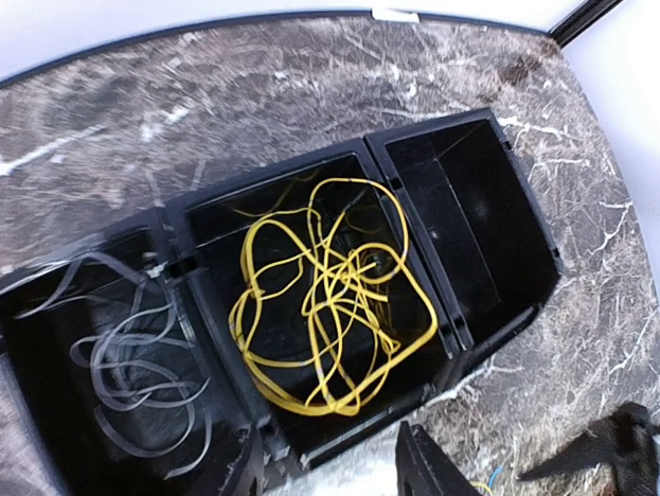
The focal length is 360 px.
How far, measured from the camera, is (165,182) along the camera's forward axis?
247 millimetres

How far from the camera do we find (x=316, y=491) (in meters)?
0.230

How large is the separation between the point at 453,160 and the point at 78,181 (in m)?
0.307

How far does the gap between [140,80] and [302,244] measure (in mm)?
200

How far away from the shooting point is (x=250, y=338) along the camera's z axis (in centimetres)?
23.1

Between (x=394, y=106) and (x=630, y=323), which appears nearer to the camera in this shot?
(x=394, y=106)

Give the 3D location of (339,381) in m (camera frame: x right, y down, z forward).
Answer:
(0.007, 0.095, 0.249)

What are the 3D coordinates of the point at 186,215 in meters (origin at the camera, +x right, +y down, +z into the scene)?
(-0.072, -0.016, 0.172)

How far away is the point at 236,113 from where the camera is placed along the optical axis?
0.898 feet

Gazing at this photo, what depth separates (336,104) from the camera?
0.302 meters

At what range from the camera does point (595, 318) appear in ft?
1.147

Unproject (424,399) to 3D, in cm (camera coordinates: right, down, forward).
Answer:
(6.3, 10.1, 22.4)

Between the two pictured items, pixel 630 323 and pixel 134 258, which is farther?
pixel 630 323

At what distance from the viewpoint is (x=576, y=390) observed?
321 millimetres

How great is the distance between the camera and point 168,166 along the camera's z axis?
250 mm

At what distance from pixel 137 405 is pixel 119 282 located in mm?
85

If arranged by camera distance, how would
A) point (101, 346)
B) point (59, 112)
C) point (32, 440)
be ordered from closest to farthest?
point (32, 440)
point (101, 346)
point (59, 112)

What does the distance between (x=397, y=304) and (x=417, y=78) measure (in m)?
0.240

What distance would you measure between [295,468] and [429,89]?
34.8 centimetres

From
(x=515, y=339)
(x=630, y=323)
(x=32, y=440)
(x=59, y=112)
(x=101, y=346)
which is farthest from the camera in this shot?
(x=630, y=323)

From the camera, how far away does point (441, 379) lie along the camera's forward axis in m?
0.214

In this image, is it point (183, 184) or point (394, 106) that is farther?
point (394, 106)

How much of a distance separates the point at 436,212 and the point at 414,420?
6.87 inches
